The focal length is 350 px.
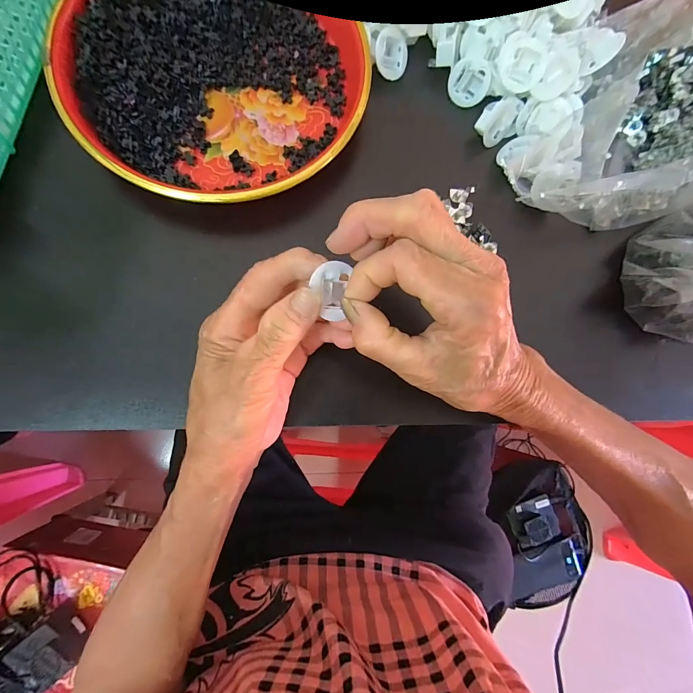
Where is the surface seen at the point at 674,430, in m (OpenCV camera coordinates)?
(0.850, 0.218, 0.916)

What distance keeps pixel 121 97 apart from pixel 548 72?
0.313 meters

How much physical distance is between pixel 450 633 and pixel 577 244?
0.332 meters

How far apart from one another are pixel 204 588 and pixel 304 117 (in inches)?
14.09

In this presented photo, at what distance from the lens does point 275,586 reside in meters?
0.317

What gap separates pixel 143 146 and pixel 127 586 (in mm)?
302

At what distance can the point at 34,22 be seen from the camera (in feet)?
0.787

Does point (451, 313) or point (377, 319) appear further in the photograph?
point (377, 319)

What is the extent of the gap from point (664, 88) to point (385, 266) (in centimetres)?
33.7

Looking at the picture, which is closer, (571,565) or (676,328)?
(676,328)

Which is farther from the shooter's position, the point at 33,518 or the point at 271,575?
the point at 33,518

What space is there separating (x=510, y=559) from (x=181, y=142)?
1.784 feet

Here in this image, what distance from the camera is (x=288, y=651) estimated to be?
26.1cm

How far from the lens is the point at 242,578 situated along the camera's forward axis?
33.9cm

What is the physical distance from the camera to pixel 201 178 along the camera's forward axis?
0.263 meters

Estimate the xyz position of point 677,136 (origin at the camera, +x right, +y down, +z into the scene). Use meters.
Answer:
(0.283, -0.180, 0.302)

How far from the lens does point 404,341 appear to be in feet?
0.602

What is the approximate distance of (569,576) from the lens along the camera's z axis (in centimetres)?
63.5

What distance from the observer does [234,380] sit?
0.182 metres

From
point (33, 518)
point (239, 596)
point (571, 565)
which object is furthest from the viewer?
point (33, 518)

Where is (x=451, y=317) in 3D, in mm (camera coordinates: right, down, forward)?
(48, -13, 160)

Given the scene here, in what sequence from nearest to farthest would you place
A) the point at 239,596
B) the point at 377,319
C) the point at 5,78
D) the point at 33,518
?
1. the point at 377,319
2. the point at 5,78
3. the point at 239,596
4. the point at 33,518

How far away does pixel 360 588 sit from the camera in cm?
32.9
